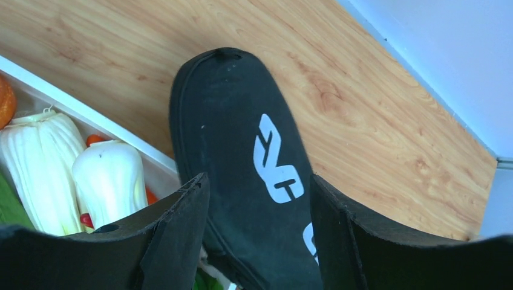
Question: Lateral offset direction of the tray at (78, 109) relative to the TCP: left or right?
Answer: left

Question: From the tips of the fingers, how far forward along the approach axis is the tray at (78, 109), in cm? Leave out the unit.
Answer: 6.9

